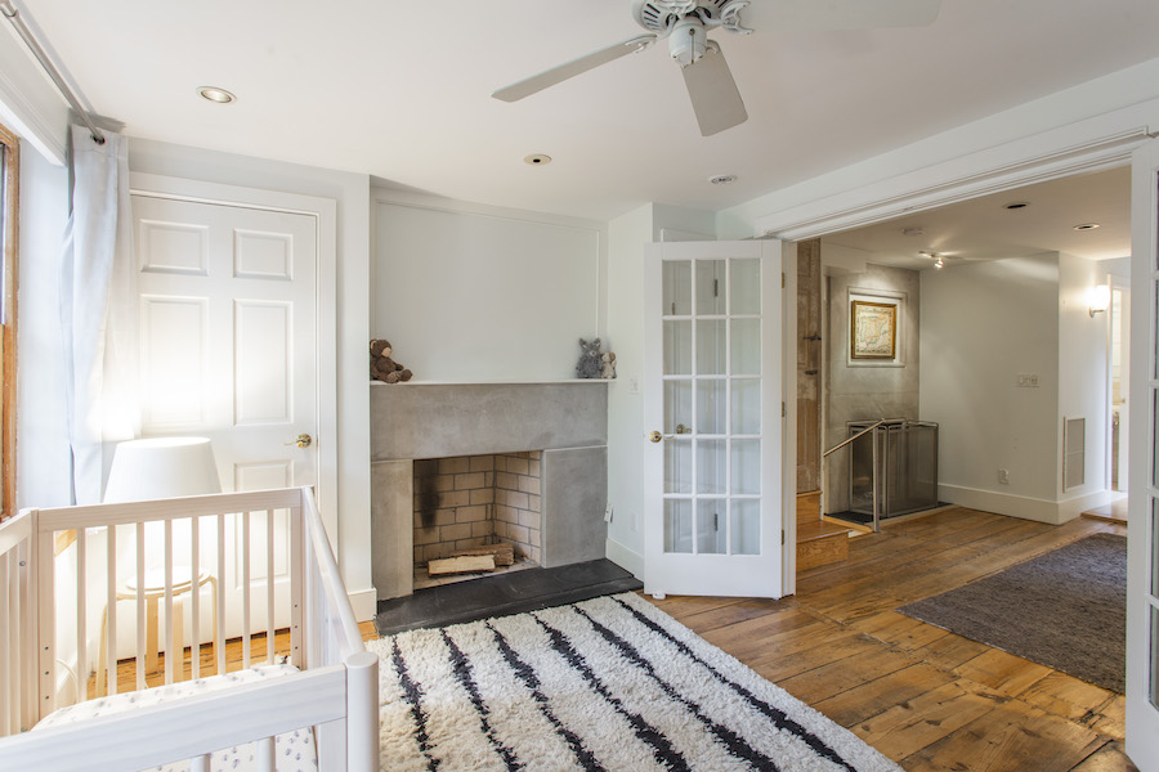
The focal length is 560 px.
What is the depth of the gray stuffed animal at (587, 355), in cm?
355.1
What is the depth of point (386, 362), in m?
2.930
